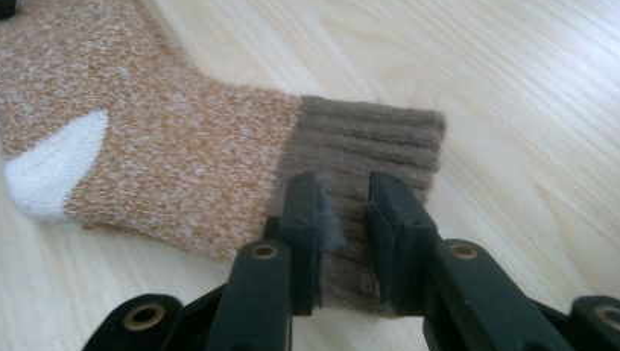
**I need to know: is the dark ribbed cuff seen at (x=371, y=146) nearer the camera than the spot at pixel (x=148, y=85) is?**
Yes

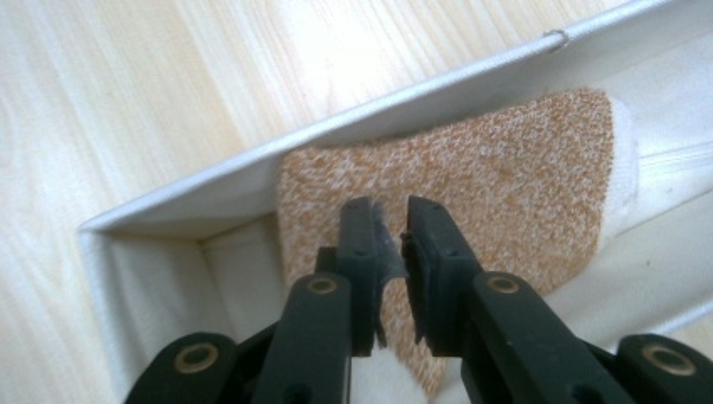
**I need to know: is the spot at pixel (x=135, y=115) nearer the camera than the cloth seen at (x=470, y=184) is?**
No

